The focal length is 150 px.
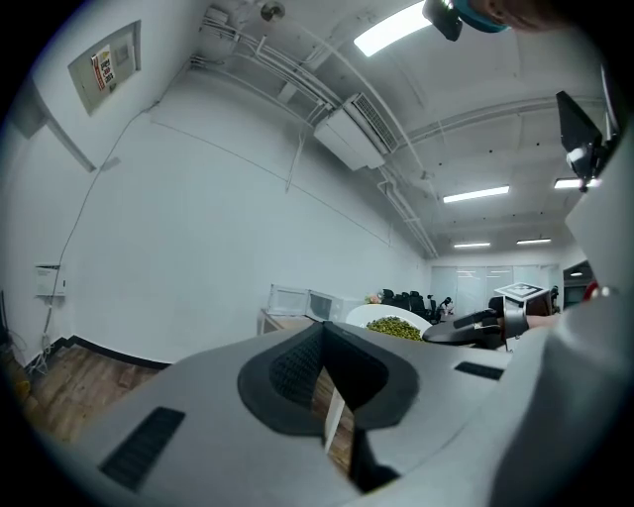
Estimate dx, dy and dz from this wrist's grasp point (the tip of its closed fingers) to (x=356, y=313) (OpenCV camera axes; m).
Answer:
(0.054, 0.054, 0.128)

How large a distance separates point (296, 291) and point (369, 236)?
1.920 metres

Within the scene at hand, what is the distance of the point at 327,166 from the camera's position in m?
2.038

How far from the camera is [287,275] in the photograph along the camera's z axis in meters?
1.586

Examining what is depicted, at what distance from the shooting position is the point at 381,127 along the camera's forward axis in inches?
56.68

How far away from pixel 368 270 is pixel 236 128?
278.6 centimetres

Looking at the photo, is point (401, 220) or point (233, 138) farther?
point (401, 220)

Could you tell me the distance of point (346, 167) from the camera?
7.625 feet

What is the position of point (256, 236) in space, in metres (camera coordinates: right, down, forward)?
(-0.610, -0.137, 1.375)

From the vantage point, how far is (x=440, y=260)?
5.012 meters

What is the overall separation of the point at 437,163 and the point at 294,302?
349.0cm

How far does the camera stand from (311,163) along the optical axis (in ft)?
6.061

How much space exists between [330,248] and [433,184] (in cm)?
301.6

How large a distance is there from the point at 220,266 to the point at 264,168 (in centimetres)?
108.2

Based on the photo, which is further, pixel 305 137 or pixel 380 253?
pixel 380 253

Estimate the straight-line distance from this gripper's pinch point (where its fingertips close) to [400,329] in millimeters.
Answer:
158

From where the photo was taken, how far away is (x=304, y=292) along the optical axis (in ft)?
4.305

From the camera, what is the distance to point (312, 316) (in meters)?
1.238

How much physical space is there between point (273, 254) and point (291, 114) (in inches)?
73.18

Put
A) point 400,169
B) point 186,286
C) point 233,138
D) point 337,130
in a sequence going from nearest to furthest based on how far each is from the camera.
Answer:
1. point 186,286
2. point 233,138
3. point 337,130
4. point 400,169

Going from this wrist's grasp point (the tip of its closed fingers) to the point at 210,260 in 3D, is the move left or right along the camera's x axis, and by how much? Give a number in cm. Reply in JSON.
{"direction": "left", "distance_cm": 92.9}

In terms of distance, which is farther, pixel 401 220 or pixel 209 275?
pixel 401 220

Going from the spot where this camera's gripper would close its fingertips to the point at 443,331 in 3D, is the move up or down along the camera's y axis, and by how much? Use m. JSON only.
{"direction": "down", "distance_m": 0.056}

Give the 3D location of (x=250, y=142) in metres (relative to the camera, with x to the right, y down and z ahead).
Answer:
(-0.740, -1.161, 1.312)

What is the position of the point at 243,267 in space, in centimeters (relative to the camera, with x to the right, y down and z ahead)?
(-70.0, 16.2, 128.5)

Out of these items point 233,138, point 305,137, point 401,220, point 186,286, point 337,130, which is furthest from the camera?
point 401,220

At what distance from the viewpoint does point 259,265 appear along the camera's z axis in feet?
4.551
